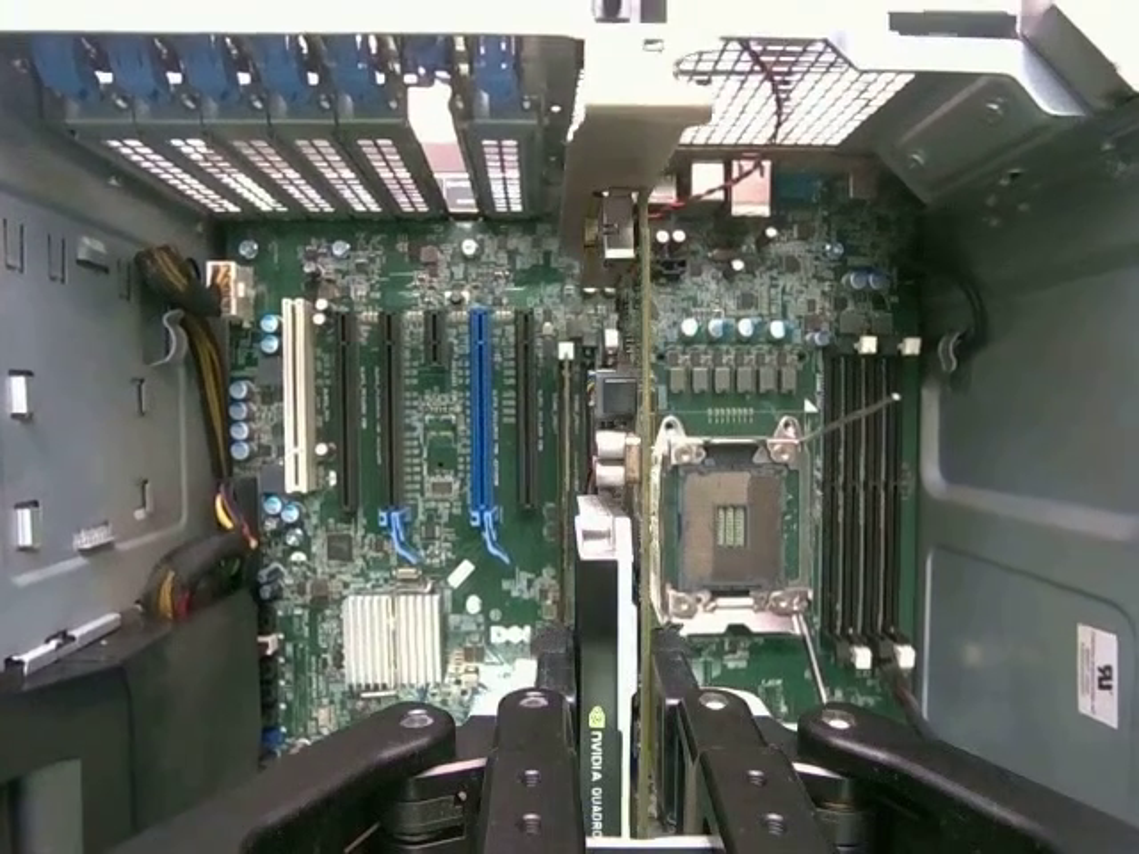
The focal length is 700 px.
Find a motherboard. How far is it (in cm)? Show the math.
Location: (429, 386)
Opposite edges: (259, 482), (916, 439)
Apparent size = sqrt((916 - 259)^2 + (482 - 439)^2) = 658 px
Actual size: about 30.8 cm
Depth = focal length * actual size / apparent size = 700 * 30.8 / 658 = 32.8 cm
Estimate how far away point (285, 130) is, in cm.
21.7
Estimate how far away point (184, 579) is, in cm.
25.5
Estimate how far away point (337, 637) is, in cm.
32.4
